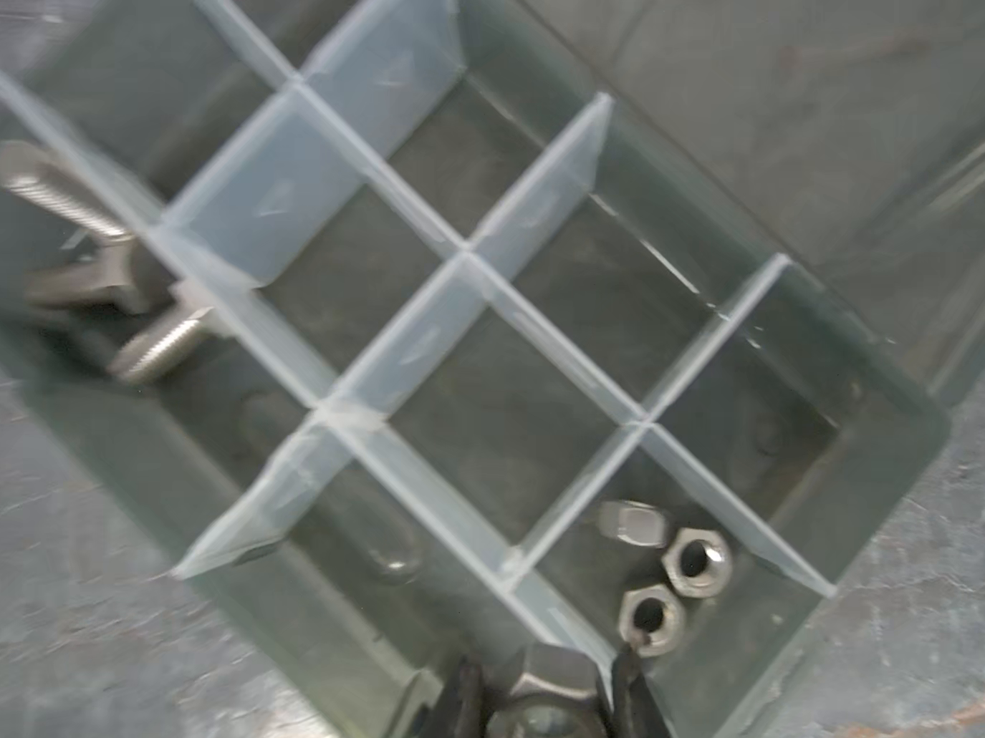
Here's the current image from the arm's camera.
Measuring x from the photo's centre, increasing to the right, is the silver screw at (23, 168)'s horizontal error negative or positive?
Answer:
negative
Which of the silver nut at (696, 562) or the silver screw at (23, 168) leaves more empty space between itself and the bottom of the image?
Answer:
the silver screw
Reading the image from left to right, which do you come to first, the silver nut at (696, 562) or the silver screw at (23, 168)?
Answer:
the silver screw
If the robot was trying to centre the silver nut at (696, 562), did its aim overshoot to the left?
Answer:
yes
